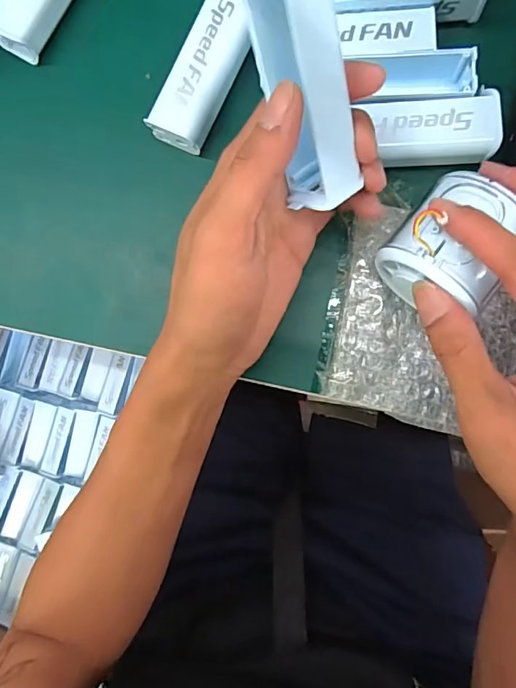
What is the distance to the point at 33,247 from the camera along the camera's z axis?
0.308 metres

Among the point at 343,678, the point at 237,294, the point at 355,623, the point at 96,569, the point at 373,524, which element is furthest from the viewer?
the point at 373,524

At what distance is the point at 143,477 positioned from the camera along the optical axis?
26.7cm

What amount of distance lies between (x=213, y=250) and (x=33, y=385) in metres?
0.623

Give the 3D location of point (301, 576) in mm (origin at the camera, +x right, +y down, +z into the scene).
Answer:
(35, 185, 393)

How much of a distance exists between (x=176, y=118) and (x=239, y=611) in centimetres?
35.2

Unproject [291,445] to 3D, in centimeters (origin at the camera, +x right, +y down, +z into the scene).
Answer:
(3.6, 10.6, 50.7)

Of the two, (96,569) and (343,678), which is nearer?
(96,569)

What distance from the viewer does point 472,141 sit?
0.245m

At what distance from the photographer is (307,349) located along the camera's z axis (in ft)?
0.916

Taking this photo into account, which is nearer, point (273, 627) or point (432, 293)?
point (432, 293)

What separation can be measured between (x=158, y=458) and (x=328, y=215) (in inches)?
6.42

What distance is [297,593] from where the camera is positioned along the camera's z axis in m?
0.385

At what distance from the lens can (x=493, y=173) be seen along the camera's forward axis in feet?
0.726

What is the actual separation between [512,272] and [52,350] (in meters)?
0.662

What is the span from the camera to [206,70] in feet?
0.861

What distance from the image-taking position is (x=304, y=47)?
6.72 inches

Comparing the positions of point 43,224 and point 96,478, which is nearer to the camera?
point 96,478

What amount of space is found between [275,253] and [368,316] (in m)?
0.073

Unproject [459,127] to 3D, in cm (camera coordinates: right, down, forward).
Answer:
(11.0, -11.7, 24.4)

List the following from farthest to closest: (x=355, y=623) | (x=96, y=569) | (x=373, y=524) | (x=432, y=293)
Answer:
(x=373, y=524), (x=355, y=623), (x=96, y=569), (x=432, y=293)

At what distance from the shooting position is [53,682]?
27.4 centimetres

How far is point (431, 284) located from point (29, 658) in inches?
11.85
